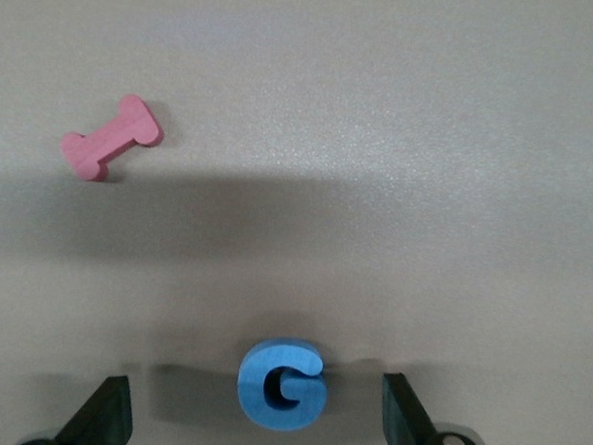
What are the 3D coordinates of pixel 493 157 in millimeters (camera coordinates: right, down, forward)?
(70, -23, 154)

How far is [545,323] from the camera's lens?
0.16 metres

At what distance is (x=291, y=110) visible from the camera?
0.15 m

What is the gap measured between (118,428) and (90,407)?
0.02 meters

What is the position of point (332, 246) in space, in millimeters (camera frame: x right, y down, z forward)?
(13, 8, 153)

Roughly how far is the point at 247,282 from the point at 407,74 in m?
0.09

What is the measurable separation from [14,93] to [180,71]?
0.190 ft

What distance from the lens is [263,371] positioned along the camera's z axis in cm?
14.8

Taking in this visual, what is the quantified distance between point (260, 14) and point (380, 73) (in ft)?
0.15

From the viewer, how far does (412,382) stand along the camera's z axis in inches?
6.24

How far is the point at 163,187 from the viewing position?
0.15 metres

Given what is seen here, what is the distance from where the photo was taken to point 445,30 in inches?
5.88

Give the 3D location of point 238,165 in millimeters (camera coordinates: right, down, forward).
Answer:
(-20, -20, 150)

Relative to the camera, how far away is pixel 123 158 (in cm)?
14.8

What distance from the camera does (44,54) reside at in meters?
0.14

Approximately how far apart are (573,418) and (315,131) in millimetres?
145

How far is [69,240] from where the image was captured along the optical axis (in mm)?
149

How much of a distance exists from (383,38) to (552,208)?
0.283 ft
